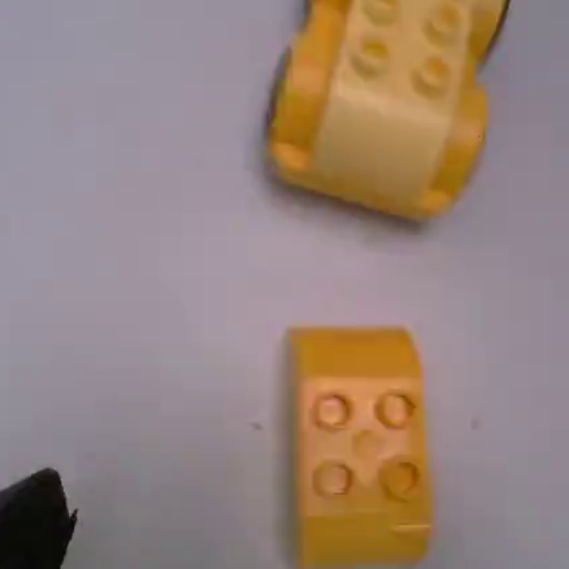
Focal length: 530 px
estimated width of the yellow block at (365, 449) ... 0.033 meters.
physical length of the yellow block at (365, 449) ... 0.059 meters.
